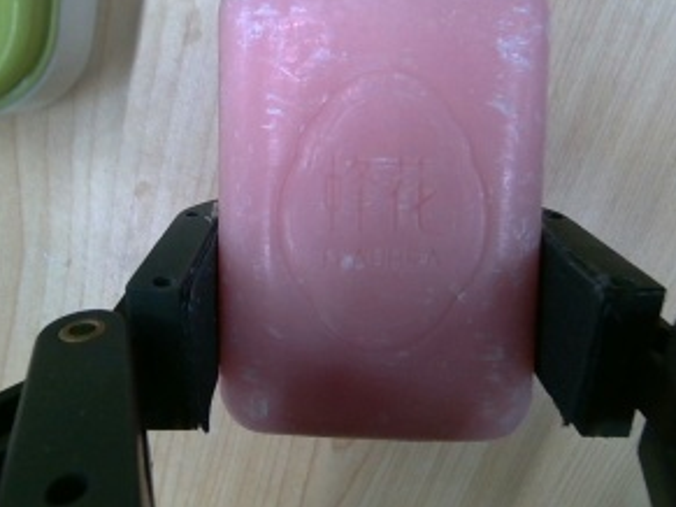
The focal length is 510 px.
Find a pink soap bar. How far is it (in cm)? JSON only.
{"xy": [382, 59], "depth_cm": 7.0}
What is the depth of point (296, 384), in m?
0.079
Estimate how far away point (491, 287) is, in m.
0.075
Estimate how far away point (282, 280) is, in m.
0.076
